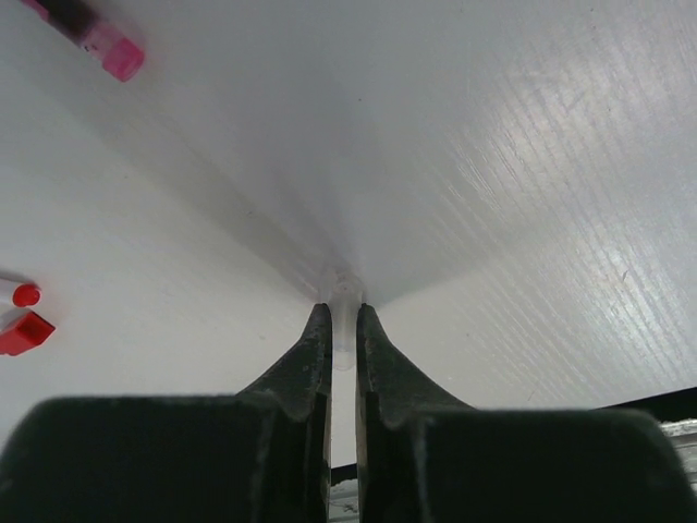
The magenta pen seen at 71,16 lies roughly 4 inches from the fingertips.
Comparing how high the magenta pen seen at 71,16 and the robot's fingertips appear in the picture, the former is higher.
